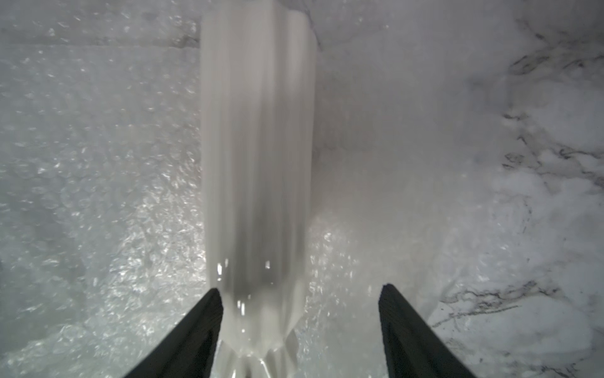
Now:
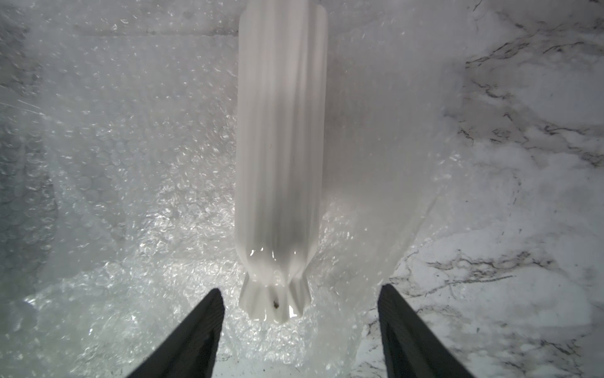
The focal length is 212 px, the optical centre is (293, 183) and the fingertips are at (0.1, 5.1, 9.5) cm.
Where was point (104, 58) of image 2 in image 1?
[40, 73]
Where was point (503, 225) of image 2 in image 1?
[511, 255]
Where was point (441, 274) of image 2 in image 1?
[446, 307]
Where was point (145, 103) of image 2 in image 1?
[101, 132]
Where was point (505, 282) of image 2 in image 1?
[510, 312]
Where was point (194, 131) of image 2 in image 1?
[165, 166]
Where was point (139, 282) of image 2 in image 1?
[107, 342]
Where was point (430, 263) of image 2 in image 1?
[435, 297]
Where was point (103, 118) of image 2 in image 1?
[45, 150]
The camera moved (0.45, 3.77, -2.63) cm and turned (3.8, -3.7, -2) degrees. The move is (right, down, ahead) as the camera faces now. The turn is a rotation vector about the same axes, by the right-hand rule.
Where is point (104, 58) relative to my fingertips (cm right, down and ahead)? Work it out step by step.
Same point in image 1: (40, 73)
Lens distortion: small
Corrected for the turn = (40, 73) rotated by (-3.8, 3.7, 2) degrees = (81, 89)
Shift in y = 89 - 58 = 31 px
Pixels from centre = 89 - 183 = -94 px
Depth = (focal length * move down - pixels from centre * move ahead) / shift = (212 * 3.77 - (-94) * (-2.63)) / 31 = (799.24 - 247.22) / 31 = 552.02 / 31 = 17.8 cm
Right of the camera ~ -15.9 cm
Down from the camera ~ -9.8 cm
Offset = (right, down, depth) - fingertips = (-15.9, -9.8, 17.8) - (0.1, 5.1, 9.5) = (-16.0, -14.9, 8.3) cm
Would closing now pinch that exact spot? no
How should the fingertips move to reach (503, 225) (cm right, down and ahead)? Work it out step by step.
Same point in image 1: (511, 255)
Lens distortion: small
Corrected for the turn = (511, 255) rotated by (-3.8, 3.7, 2) degrees = (545, 286)
Shift in y = 286 - 225 = 61 px
Pixels from centre = 286 - 183 = 103 px
Depth = (focal length * move down - pixels from centre * move ahead) / shift = (212 * 3.77 - 103 * (-2.63)) / 61 = (799.24 - (-270.89)) / 61 = 1070.13 / 61 = 17.5 cm
Right of the camera ~ 17.4 cm
Down from the camera ~ 3.2 cm
Offset = (right, down, depth) - fingertips = (17.4, 3.2, 17.5) - (0.1, 5.1, 9.5) = (17.3, -1.9, 8.0) cm
Would closing now pinch that exact spot? no
